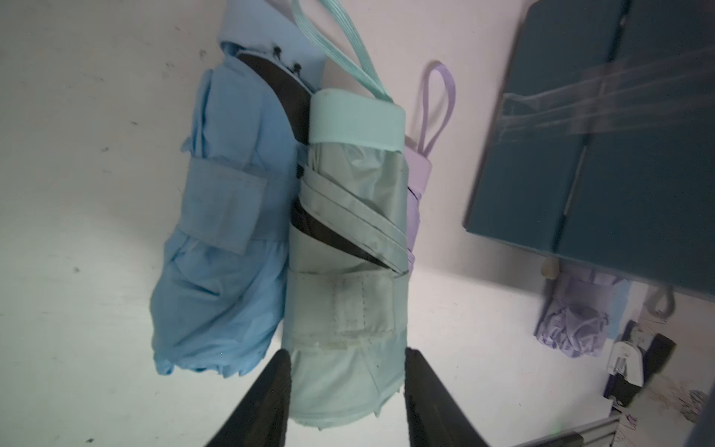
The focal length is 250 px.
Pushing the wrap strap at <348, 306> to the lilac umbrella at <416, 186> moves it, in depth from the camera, farther
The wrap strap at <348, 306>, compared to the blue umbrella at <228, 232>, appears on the right side in the image.
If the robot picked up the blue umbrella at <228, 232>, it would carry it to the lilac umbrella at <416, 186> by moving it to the right in the frame.
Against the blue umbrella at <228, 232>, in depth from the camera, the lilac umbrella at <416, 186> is farther.
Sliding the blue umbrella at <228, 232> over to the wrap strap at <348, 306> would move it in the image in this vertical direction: down.
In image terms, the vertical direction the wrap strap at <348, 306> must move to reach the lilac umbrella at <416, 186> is up.
